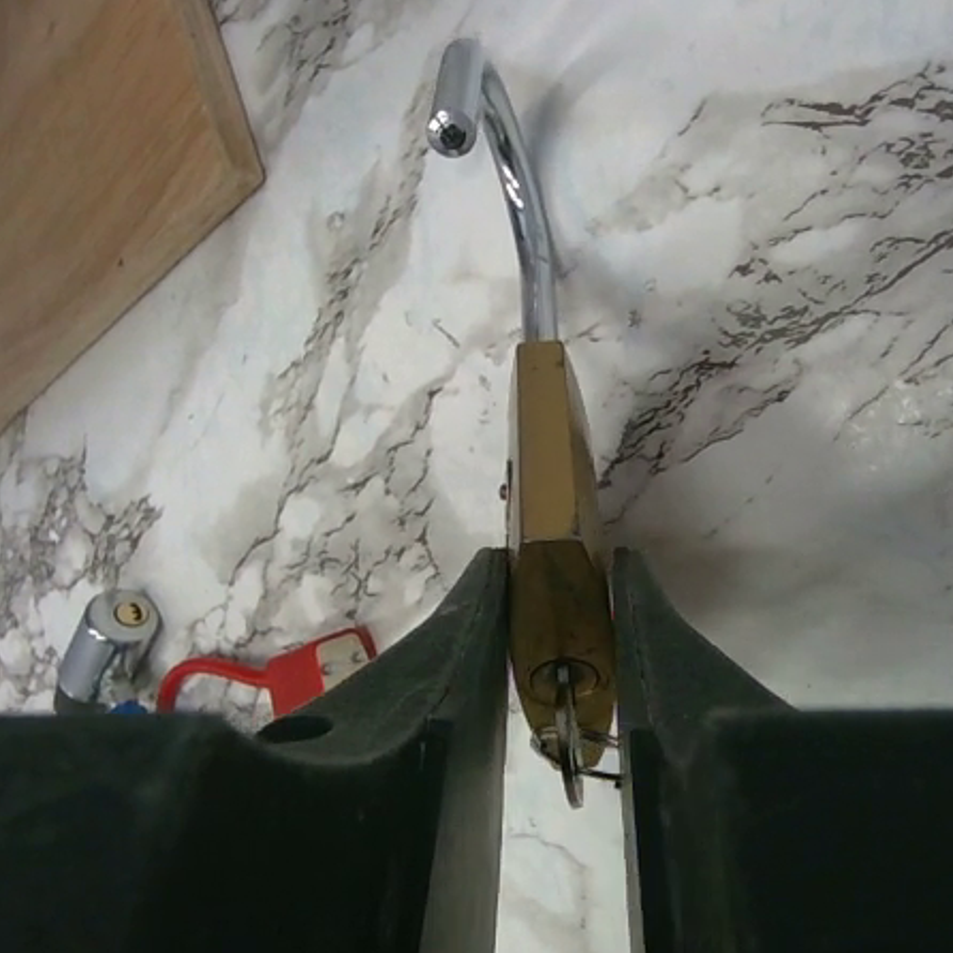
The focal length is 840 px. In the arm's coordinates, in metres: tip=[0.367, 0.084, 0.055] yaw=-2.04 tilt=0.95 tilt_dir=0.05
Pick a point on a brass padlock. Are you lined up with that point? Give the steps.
Brass padlock: at (552, 469)
Going straight down, the gripper lands at: (685, 537)
Error right in the picture ≈ 0.006 m (measured in the arm's xy plane; from this camera angle, the point appears left of the landing spot)
Error up in the picture ≈ 0.020 m
Picture right, in the arm's axes = (cos(yaw), sin(yaw)) = (cos(-2.04), sin(-2.04)) = (-0.452, -0.892)
Picture up, in the arm's axes = (-sin(yaw), cos(yaw)) = (0.892, -0.452)
Move = error right * picture right + error up * picture up = 0.006 * (-0.452, -0.892) + 0.020 * (0.892, -0.452) = (0.015, -0.014) m
New position = tip + move = (0.367, 0.084) + (0.015, -0.014) = (0.382, 0.070) m
Length of the move = sqrt(0.015^2 + (-0.014)^2) = 0.021 m
Lined up (within 0.02 m)? 0.021 >= 0.02, so no
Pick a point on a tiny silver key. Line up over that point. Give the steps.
Tiny silver key: at (571, 729)
Going straight down, the gripper lands at: (685, 537)
Error right in the picture ≈ 0.009 m (measured in the arm's xy plane; from this camera angle, the point appears left of the landing spot)
Error up in the picture ≈ -0.024 m
Picture right, in the arm's axes = (cos(yaw), sin(yaw)) = (cos(-2.04), sin(-2.04)) = (-0.452, -0.892)
Picture up, in the arm's axes = (-sin(yaw), cos(yaw)) = (0.892, -0.452)
Move = error right * picture right + error up * picture up = 0.009 * (-0.452, -0.892) + (-0.024) * (0.892, -0.452) = (-0.025, 0.003) m
New position = tip + move = (0.367, 0.084) + (-0.025, 0.003) = (0.342, 0.087) m
Length of the move = sqrt((-0.025)^2 + 0.003^2) = 0.025 m
Lined up before the move (within 0.02 m)? 0.025 >= 0.02, so no
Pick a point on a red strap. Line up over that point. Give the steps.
Red strap: at (268, 674)
Going straight down, the gripper lands at: (685, 537)
Error right in the picture ≈ -0.130 m
Error up in the picture ≈ -0.050 m
Picture right, in the arm's axes = (cos(yaw), sin(yaw)) = (cos(-2.04), sin(-2.04)) = (-0.452, -0.892)
Picture up, in the arm's axes = (-sin(yaw), cos(yaw)) = (0.892, -0.452)
Move = error right * picture right + error up * picture up = -0.130 * (-0.452, -0.892) + (-0.050) * (0.892, -0.452) = (0.014, 0.139) m
New position = tip + move = (0.367, 0.084) + (0.014, 0.139) = (0.381, 0.223) m
Length of the move = sqrt(0.014^2 + 0.139^2) = 0.140 m
Lined up before the move (within 0.02 m)? 0.140 >= 0.02, so no
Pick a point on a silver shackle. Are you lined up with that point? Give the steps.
Silver shackle: at (516, 210)
Going straight down, the gripper lands at: (685, 537)
Error right in the picture ≈ -0.037 m
Error up in the picture ≈ 0.073 m
Picture right, in the arm's axes = (cos(yaw), sin(yaw)) = (cos(-2.04), sin(-2.04)) = (-0.452, -0.892)
Picture up, in the arm's axes = (-sin(yaw), cos(yaw)) = (0.892, -0.452)
Move = error right * picture right + error up * picture up = -0.037 * (-0.452, -0.892) + 0.073 * (0.892, -0.452) = (0.082, 0.000) m
New position = tip + move = (0.367, 0.084) + (0.082, 0.000) = (0.449, 0.084) m
Length of the move = sqrt(0.082^2 + 0.000^2) = 0.082 m
Lined up (within 0.02 m)? 0.082 >= 0.02, so no
